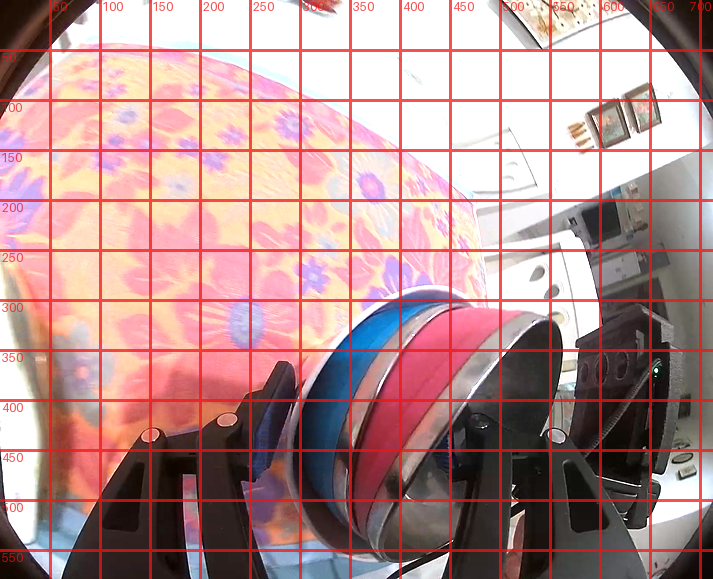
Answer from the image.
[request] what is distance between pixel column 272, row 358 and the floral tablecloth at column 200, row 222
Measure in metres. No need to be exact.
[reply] 0.11
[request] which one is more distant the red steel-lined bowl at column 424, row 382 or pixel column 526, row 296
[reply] pixel column 526, row 296
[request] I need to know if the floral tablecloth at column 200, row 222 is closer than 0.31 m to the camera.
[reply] yes
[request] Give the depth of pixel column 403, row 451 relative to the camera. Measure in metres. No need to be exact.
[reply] 0.07
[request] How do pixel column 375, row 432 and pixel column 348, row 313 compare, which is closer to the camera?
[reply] pixel column 375, row 432
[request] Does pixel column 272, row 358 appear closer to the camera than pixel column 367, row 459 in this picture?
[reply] no
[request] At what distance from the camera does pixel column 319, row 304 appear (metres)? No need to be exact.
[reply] 0.22
